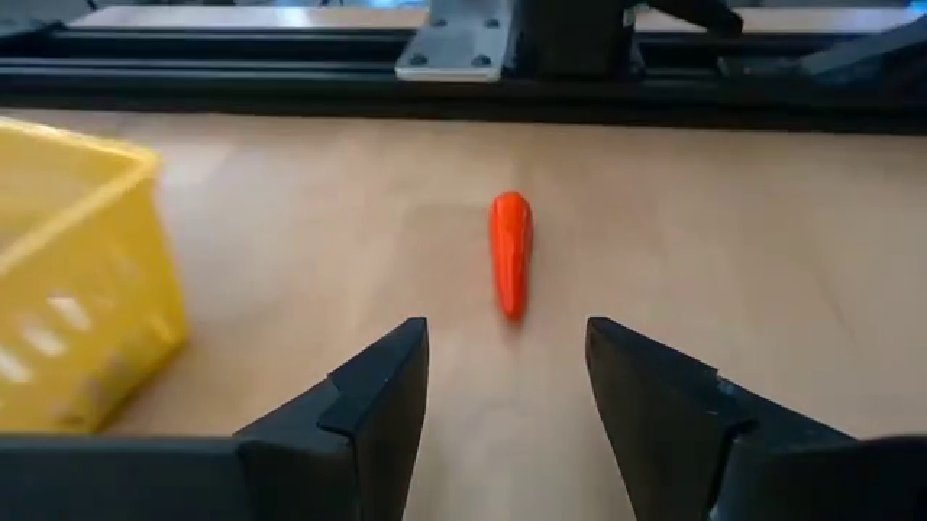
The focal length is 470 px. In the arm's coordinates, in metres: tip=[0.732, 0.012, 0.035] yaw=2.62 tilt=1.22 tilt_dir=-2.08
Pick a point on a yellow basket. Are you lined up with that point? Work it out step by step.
Yellow basket: at (73, 275)
Where the gripper would land if it went straight down: (509, 399)
Error right in the picture ≈ -0.099 m
Error up in the picture ≈ 0.008 m
Picture right, in the arm's axes = (cos(yaw), sin(yaw)) = (cos(2.62), sin(2.62)) = (-0.867, 0.498)
Picture up, in the arm's axes = (-sin(yaw), cos(yaw)) = (-0.498, -0.867)
Move = error right × picture right + error up × picture up = -0.099 × (-0.867, 0.498) + 0.008 × (-0.498, -0.867) = (0.082, -0.056) m
Goal = tip + move = (0.732, 0.012) + (0.082, -0.056) = (0.814, -0.044) m
Length of the move = √(0.082² + (-0.056)²) = 0.099 m
Lined up (within 0.02 m)? 0.099 ≥ 0.02, so no
